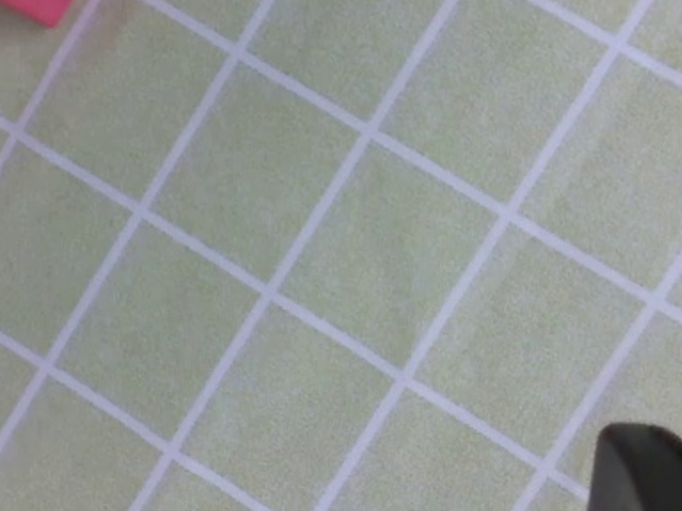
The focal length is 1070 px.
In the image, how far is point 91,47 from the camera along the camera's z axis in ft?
0.892

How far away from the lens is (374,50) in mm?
265

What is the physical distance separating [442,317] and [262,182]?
0.182 ft

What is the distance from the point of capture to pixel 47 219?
27.3 centimetres

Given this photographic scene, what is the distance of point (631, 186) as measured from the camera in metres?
0.260

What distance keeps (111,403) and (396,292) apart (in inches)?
3.07

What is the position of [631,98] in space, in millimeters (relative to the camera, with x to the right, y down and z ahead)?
(68, -37, 260)

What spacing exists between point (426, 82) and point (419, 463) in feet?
0.305

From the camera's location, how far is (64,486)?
0.274 m

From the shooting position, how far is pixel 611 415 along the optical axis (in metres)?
0.261

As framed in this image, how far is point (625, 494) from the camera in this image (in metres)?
0.102

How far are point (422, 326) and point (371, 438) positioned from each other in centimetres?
3.0

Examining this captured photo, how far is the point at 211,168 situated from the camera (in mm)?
269

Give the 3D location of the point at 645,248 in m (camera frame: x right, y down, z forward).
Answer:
(0.071, -0.002, 0.260)

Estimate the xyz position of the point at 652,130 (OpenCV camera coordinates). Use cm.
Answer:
(7.3, -2.9, 26.0)

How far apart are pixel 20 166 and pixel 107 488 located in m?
0.086

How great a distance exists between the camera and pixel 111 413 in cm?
27.2
